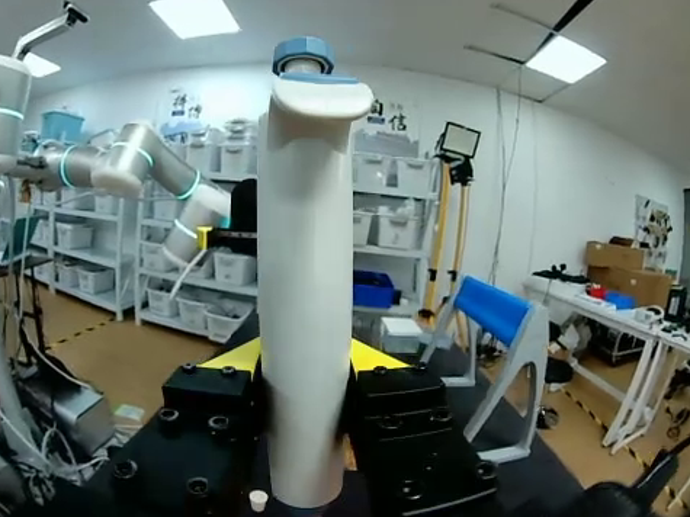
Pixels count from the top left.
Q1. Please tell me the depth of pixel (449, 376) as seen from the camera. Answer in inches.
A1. 27.9 inches.

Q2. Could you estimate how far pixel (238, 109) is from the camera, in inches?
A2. It's roughly 100.3 inches from the lens.

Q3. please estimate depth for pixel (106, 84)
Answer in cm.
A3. 245.8 centimeters or so.

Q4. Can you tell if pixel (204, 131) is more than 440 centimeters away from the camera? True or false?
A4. False

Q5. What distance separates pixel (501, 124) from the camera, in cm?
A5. Around 258.1 centimeters.

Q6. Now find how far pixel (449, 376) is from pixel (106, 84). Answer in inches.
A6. Estimated: 170.9 inches.

